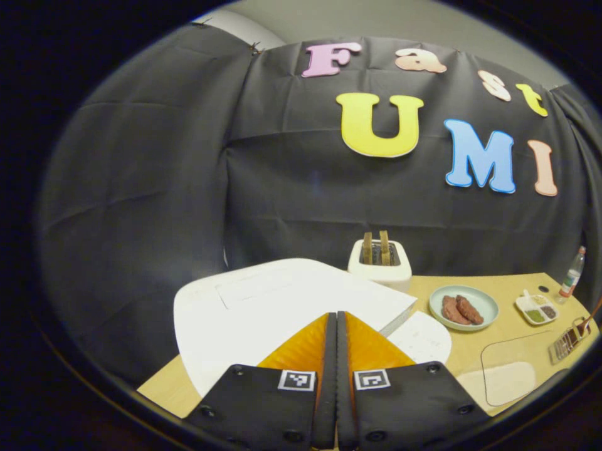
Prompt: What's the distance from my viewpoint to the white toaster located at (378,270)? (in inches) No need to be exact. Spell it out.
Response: Fourteen inches.

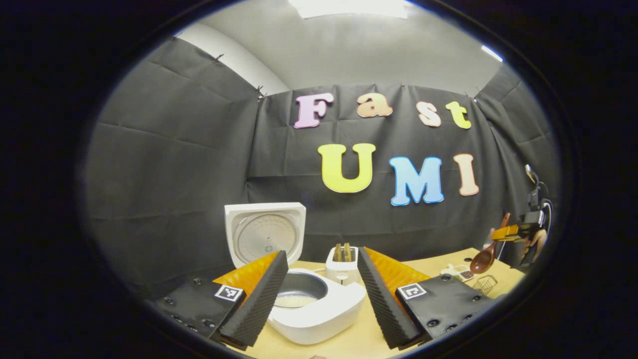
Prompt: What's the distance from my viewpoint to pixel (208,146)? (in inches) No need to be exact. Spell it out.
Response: Thirty inches.

